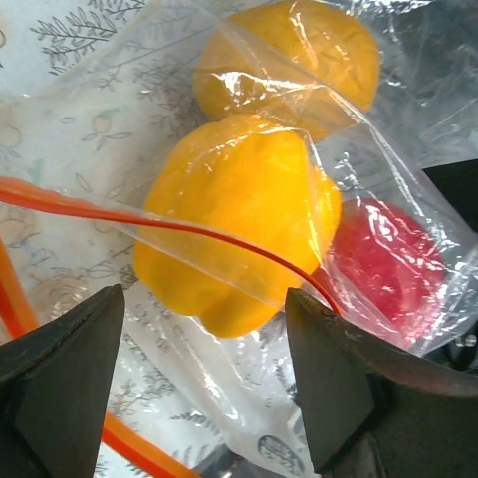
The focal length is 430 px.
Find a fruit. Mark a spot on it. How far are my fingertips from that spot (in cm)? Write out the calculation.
Where the fingertips would meet: pixel (202, 297), depth ≈ 14.9 cm
Fruit: pixel (246, 80), depth ≈ 17.2 cm
Forward = object depth − fingertip depth = 17.2 − 14.9 = 2.3 cm
Right of the fingertips ≈ 1.7 cm
Down from the fingertips ≈ -8.5 cm
Distance = √(forward² + right² + down²) = √(2.3² + 1.7² + (-8.5)²) = 9.0 cm
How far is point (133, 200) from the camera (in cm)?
19.9
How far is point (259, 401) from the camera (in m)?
0.241
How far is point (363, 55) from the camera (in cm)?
18.7
